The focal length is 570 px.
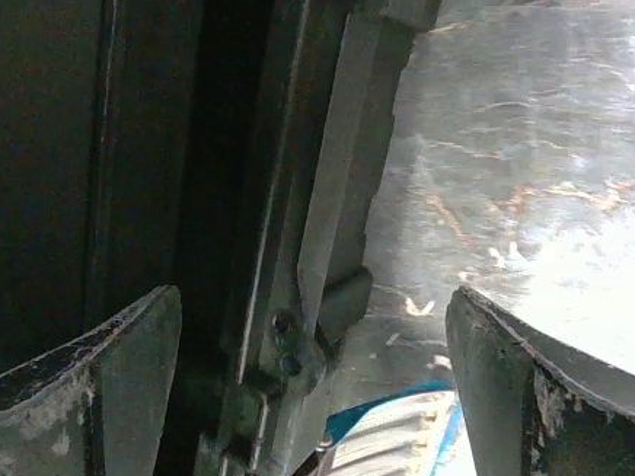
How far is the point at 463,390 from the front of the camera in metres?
0.13

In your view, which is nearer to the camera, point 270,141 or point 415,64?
point 270,141

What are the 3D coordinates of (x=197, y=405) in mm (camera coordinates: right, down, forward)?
(-36, 50, 170)

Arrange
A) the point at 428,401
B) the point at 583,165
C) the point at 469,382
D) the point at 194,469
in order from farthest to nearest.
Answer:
the point at 428,401 → the point at 583,165 → the point at 194,469 → the point at 469,382

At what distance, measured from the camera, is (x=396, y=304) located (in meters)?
0.24

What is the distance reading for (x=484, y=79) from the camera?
0.21 meters

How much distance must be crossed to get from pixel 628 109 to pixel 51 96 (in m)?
0.17

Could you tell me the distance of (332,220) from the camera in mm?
153

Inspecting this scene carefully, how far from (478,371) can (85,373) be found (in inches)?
3.03

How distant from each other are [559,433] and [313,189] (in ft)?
0.27

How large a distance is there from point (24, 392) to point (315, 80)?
90 mm

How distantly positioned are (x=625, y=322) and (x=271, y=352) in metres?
0.13

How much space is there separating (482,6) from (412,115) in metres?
0.05

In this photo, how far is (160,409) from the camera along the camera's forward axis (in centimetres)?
13.1

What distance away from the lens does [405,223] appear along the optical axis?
0.23 meters

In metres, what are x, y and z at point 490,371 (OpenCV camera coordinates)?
(0.034, 0.026, 0.112)

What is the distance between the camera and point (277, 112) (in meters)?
0.14

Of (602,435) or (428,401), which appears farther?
(428,401)

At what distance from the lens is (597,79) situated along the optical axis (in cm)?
18.8

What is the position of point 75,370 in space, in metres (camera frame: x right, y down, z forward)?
(-0.039, 0.021, 0.091)

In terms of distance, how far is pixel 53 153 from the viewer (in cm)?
12.8

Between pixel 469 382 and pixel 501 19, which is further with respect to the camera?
pixel 501 19

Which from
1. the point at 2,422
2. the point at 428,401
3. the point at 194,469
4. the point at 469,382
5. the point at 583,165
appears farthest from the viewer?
the point at 428,401
